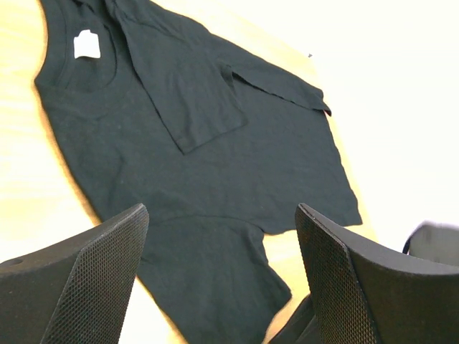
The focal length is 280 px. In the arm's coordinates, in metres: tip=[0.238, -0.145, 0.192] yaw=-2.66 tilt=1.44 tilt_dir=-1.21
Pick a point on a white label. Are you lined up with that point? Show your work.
White label: pixel (84, 43)
Going straight down, the gripper lands at: (97, 262)
Offset right in the picture ≈ -0.074 m
Offset up in the picture ≈ 0.247 m
Picture right, in the arm's axes = (cos(yaw), sin(yaw)) = (cos(-2.66), sin(-2.66)) = (-0.886, -0.463)
Picture up, in the arm's axes = (-sin(yaw), cos(yaw)) = (0.463, -0.886)
Move = offset right · picture right + offset up · picture up = -0.074 · (-0.886, -0.463) + 0.247 · (0.463, -0.886) = (0.180, -0.185) m
Target = tip + move = (0.238, -0.145) + (0.180, -0.185) = (0.418, -0.330) m
Distance to move = √(0.180² + (-0.185)²) = 0.258 m
Lined up (within 0.02 m)? 0.258 ≥ 0.02, so no
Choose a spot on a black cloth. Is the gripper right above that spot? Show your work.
Black cloth: pixel (179, 123)
Going straight down, the gripper lands at: (97, 262)
Offset right in the picture ≈ 0.069 m
Offset up in the picture ≈ 0.203 m
Picture right, in the arm's axes = (cos(yaw), sin(yaw)) = (cos(-2.66), sin(-2.66)) = (-0.886, -0.463)
Picture up, in the arm's axes = (-sin(yaw), cos(yaw)) = (0.463, -0.886)
Move = offset right · picture right + offset up · picture up = 0.069 · (-0.886, -0.463) + 0.203 · (0.463, -0.886) = (0.033, -0.212) m
Target = tip + move = (0.238, -0.145) + (0.033, -0.212) = (0.271, -0.357) m
Distance to move = √(0.033² + (-0.212)²) = 0.215 m
Lined up (within 0.02 m)? 0.215 ≥ 0.02, so no
